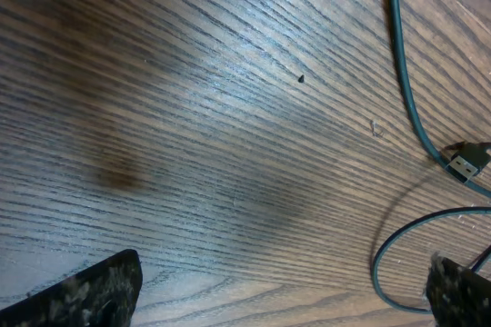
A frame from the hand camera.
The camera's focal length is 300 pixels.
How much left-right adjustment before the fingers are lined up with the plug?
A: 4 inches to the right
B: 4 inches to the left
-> A
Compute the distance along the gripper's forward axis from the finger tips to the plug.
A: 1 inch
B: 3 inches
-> B
